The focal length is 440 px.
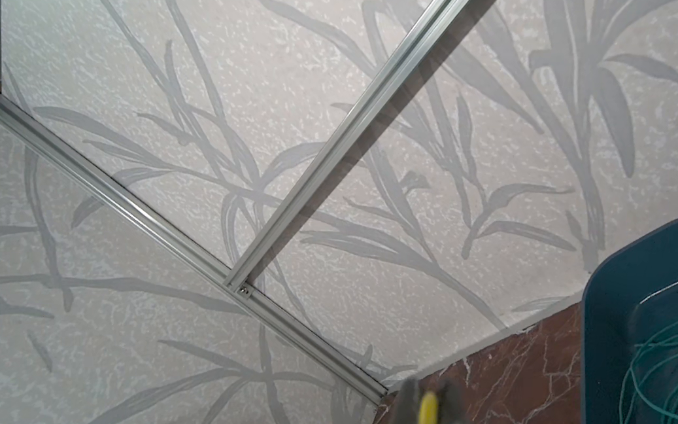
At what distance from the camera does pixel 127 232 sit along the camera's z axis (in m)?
0.98

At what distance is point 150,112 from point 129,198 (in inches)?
9.17

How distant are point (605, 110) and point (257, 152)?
1.731ft

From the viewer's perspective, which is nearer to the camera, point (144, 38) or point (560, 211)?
point (560, 211)

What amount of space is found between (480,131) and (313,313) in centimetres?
56.9

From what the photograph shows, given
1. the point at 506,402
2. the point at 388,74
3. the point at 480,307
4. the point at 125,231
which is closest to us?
the point at 388,74

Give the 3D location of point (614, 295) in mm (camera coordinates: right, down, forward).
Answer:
(312, 90, 469)

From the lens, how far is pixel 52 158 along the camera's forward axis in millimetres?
968

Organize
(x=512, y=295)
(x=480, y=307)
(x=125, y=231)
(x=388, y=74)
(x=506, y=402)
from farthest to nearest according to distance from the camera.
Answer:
(x=125, y=231)
(x=480, y=307)
(x=512, y=295)
(x=506, y=402)
(x=388, y=74)

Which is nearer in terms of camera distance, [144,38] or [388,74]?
[388,74]

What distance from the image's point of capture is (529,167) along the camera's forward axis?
0.54 meters

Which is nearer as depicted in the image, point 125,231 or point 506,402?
point 506,402

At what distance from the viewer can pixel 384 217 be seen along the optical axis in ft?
2.36

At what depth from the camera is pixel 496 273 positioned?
680 mm

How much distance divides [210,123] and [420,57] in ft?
1.35

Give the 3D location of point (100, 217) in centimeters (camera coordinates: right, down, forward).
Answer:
(-44.9, -0.1, 97.2)

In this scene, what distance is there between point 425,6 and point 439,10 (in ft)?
0.17

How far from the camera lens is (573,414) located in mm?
490

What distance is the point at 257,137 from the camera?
0.73 m

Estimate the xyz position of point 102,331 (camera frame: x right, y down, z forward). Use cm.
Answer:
(-39.6, 18.3, 89.8)

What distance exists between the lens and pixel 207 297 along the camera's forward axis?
99.4cm

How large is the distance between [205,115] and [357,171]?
0.27 m

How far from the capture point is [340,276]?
0.86 meters
